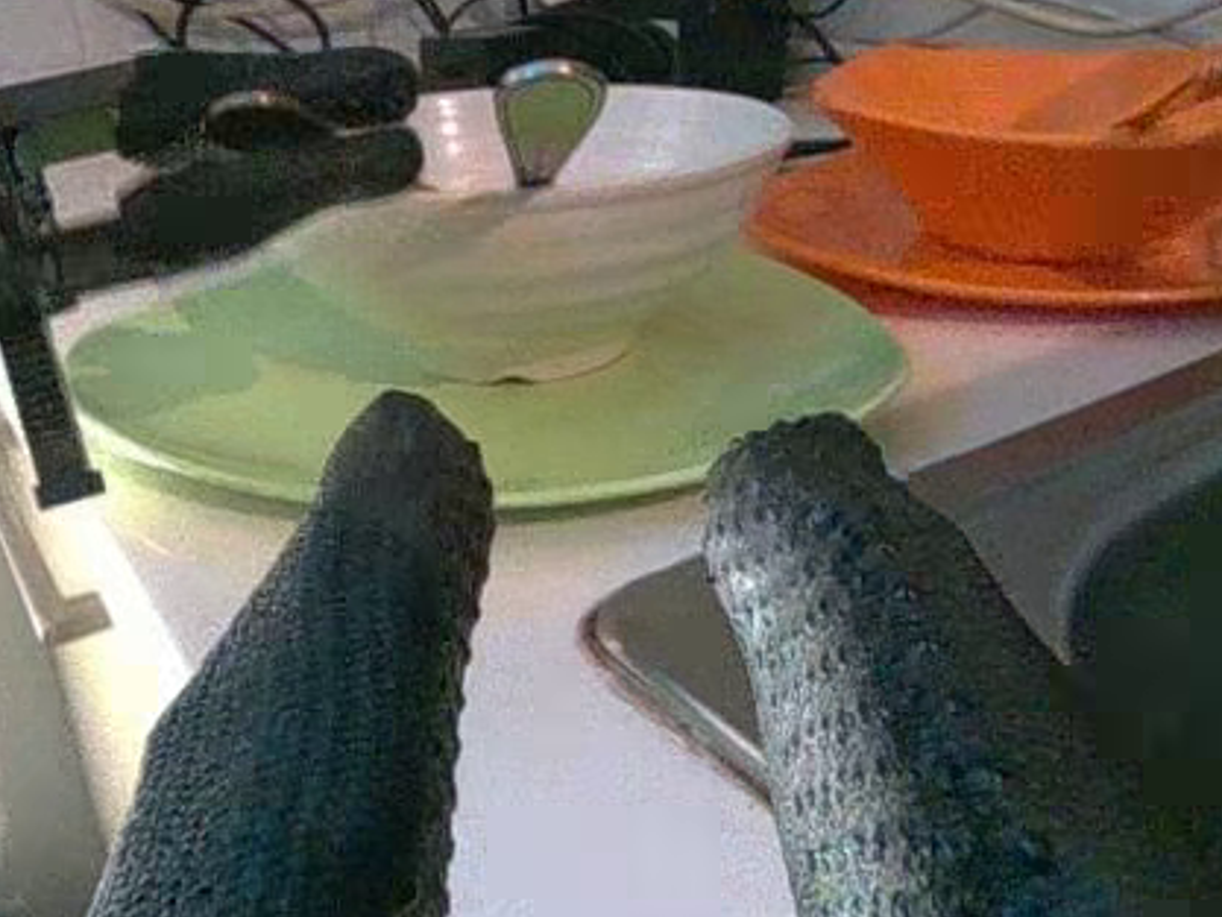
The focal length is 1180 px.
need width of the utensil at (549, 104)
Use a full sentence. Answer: The estimated width of the utensil at (549, 104) is 2.1 cm.
